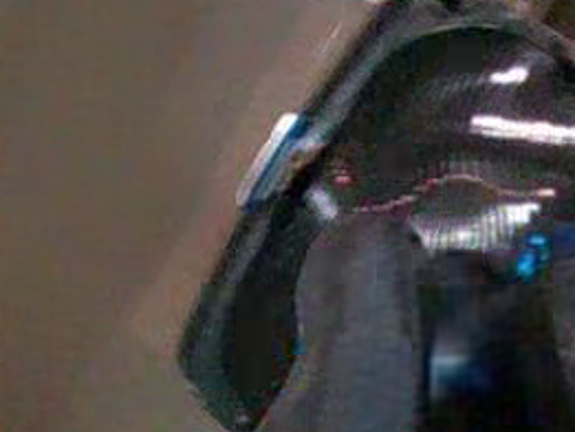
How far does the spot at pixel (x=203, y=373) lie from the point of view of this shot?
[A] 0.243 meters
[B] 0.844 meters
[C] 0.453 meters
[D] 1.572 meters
[B]
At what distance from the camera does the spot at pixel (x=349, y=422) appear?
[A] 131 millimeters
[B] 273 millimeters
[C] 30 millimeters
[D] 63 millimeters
[D]
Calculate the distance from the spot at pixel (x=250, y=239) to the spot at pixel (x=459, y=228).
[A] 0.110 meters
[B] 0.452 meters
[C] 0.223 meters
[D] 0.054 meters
[C]
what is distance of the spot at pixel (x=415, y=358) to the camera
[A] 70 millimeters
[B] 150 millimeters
[A]
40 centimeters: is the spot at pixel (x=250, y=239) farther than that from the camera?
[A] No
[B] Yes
[B]
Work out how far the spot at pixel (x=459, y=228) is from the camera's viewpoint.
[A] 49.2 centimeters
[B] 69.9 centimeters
[B]
